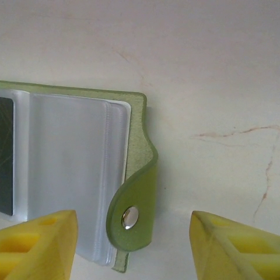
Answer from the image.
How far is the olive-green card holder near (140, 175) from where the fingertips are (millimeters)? About 26mm.
